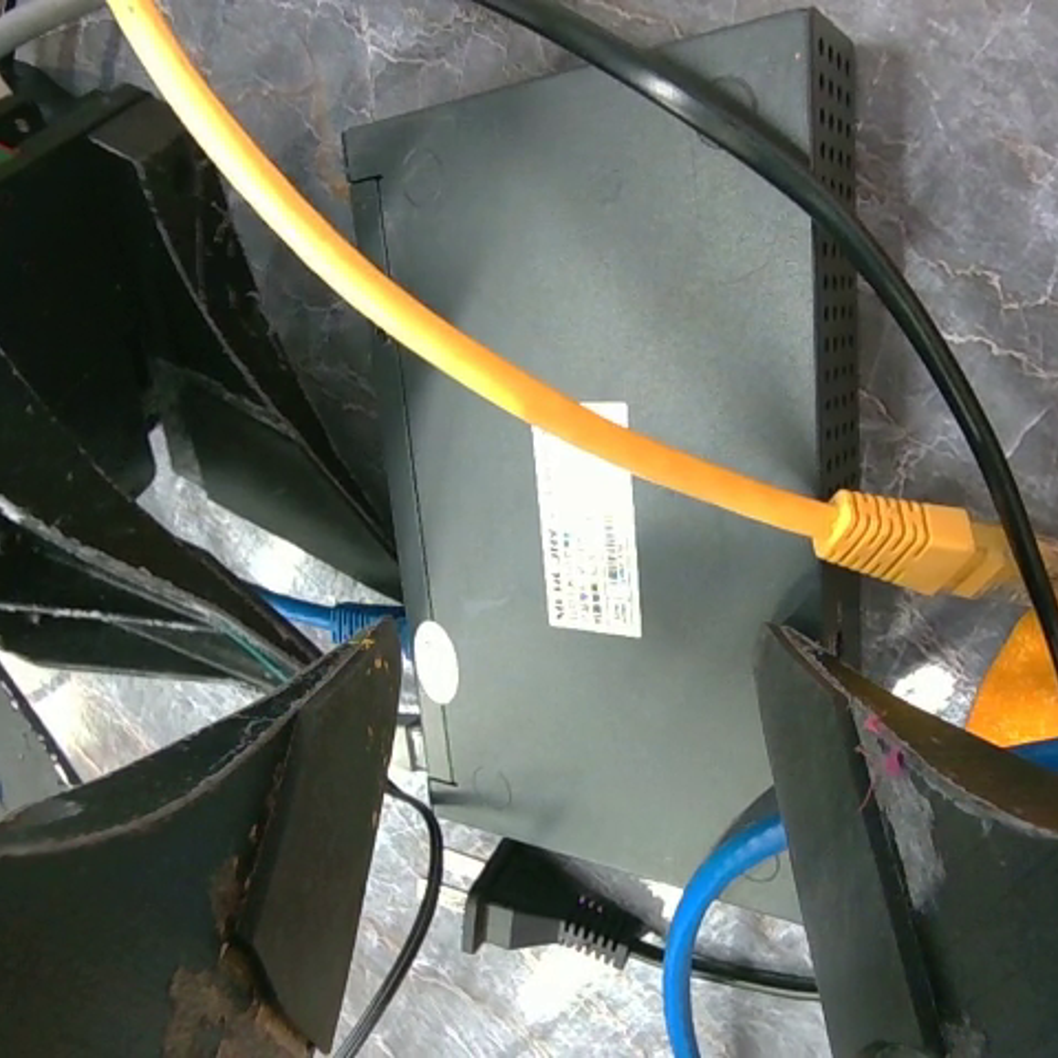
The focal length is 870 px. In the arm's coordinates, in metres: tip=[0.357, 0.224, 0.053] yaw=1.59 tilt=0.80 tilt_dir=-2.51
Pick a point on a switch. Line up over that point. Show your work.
Switch: pixel (596, 373)
Going straight down, the gripper lands at: (636, 616)
Gap right in the image ≈ -0.008 m
Gap up in the image ≈ 0.046 m
Image right, in the arm's axes = (cos(yaw), sin(yaw)) = (cos(1.59), sin(1.59)) = (-0.019, 1.000)
Image up, in the arm's axes = (-sin(yaw), cos(yaw)) = (-1.000, -0.019)
Move = gap right * image right + gap up * image up = -0.008 * (-0.019, 1.000) + 0.046 * (-1.000, -0.019) = (-0.046, -0.009) m
Goal = tip + move = (0.357, 0.224) + (-0.046, -0.009) = (0.311, 0.215) m
Distance to move = sqrt((-0.046)^2 + (-0.009)^2) = 0.047 m
Lined up already (within 0.02 m)? 0.047 >= 0.02, so no
